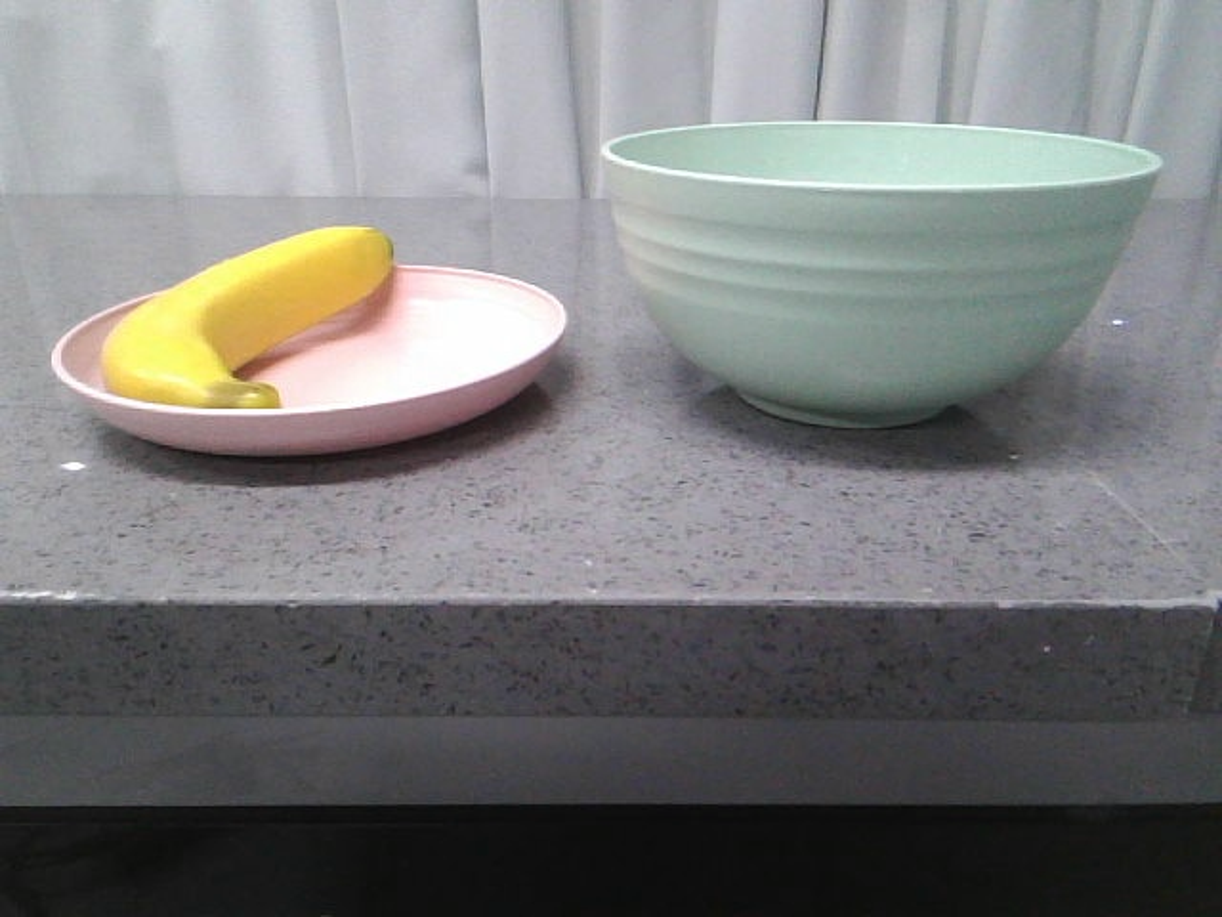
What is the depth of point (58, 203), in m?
0.846
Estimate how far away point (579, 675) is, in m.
0.260
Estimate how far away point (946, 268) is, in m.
0.278
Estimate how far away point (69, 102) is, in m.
0.810
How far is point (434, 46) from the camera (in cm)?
79.1
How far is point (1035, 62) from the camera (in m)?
0.787
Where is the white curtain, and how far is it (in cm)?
(98, 96), 80.5 cm
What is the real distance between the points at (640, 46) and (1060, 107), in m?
0.365
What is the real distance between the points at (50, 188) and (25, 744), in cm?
71.3
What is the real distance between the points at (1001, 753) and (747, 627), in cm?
10.7
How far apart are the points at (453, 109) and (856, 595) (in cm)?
68.1
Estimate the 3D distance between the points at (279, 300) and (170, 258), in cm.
55.0
